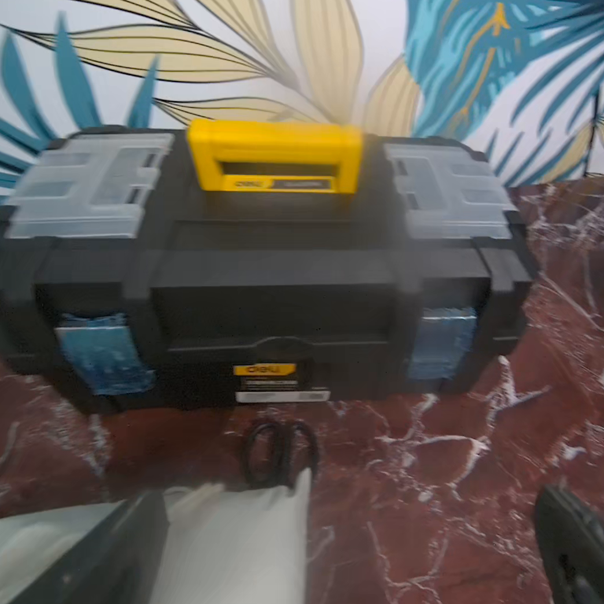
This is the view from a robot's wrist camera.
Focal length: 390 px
How far should I advance the hand so its fingertips are level with the black scissors? Use cm.
Answer: 19.1 cm
To line the hand up with the yellow handle, how far left or right, and how far up or down? Use cm.
Answer: 5.2 cm left; 4.8 cm up
How far forward of the tool tip is the yellow handle, along the tool axis? Use cm.
Answer: 22.5 cm
distance left right from fingers to the black scissors? Use cm.
Answer: 6.5 cm left
